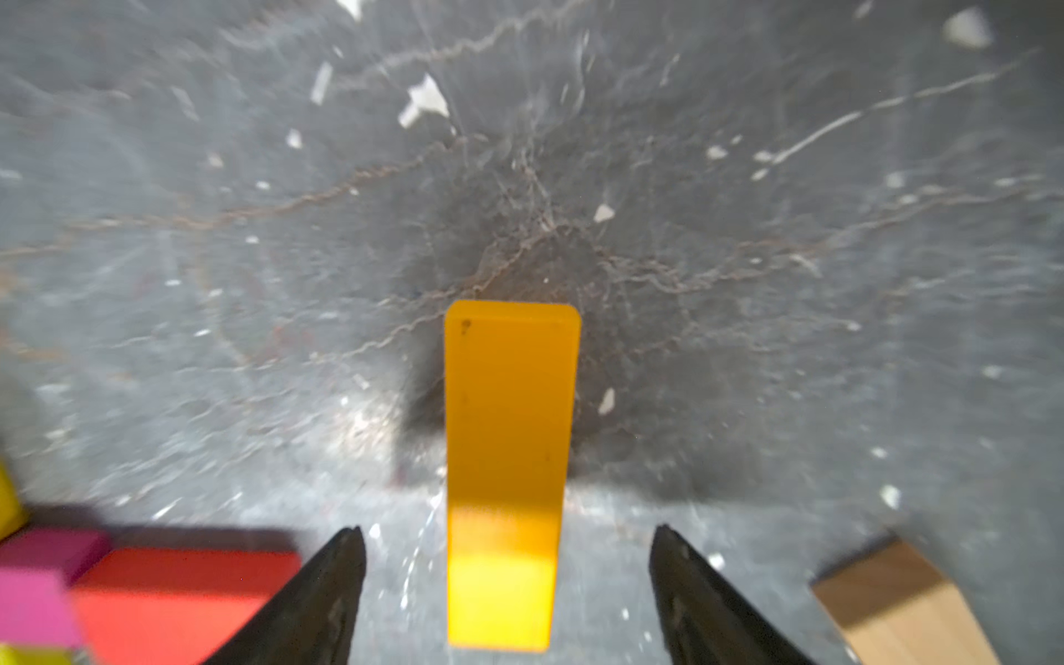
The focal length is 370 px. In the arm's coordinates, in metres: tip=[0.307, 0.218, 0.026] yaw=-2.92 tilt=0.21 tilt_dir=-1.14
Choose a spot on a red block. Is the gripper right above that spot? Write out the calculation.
Red block: pixel (160, 603)
Going straight down, the gripper lands at: (520, 545)
Offset right in the picture ≈ -0.100 m
Offset up in the picture ≈ -0.022 m
Picture right, in the arm's axes = (cos(yaw), sin(yaw)) = (cos(-2.92), sin(-2.92)) = (-0.976, -0.220)
Picture up, in the arm's axes = (-sin(yaw), cos(yaw)) = (0.220, -0.976)
Move = offset right * picture right + offset up * picture up = -0.100 * (-0.976, -0.220) + (-0.022) * (0.220, -0.976) = (0.093, 0.043) m
Target = tip + move = (0.307, 0.218) + (0.093, 0.043) = (0.400, 0.261) m
Distance to move = sqrt(0.093^2 + 0.043^2) = 0.102 m
Lined up (within 0.02 m)? 0.102 >= 0.02, so no
